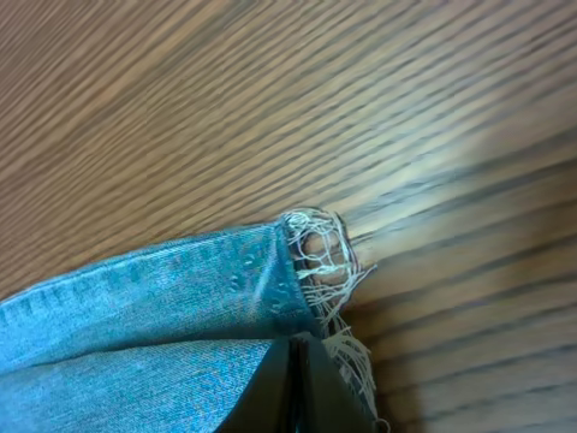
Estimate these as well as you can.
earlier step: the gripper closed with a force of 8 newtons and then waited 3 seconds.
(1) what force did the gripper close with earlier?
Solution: it closed with a force of 8 newtons.
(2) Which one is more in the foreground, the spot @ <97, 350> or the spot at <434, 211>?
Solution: the spot at <434, 211>
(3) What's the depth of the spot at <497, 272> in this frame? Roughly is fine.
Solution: 4 inches
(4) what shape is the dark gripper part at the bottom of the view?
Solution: it narrows upward to a blunt tip, like a tapered wedge.
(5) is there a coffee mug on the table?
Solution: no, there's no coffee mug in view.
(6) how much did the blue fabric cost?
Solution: i can't tell what the blue fabric cost from a photo.
